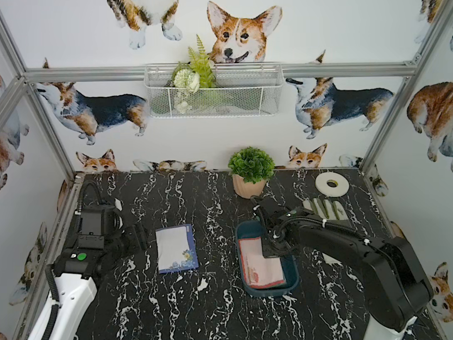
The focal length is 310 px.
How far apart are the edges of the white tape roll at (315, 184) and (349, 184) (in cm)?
12.8
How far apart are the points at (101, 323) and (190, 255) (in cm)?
32.1
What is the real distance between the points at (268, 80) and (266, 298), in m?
0.658
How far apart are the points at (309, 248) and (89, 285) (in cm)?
42.9
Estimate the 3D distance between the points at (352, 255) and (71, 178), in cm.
108.1
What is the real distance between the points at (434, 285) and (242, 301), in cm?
57.7
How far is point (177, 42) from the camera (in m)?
0.893
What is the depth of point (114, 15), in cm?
83.4
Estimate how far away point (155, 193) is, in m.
1.177
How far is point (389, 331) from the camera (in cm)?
51.1
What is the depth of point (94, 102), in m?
1.019
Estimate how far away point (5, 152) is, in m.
0.857
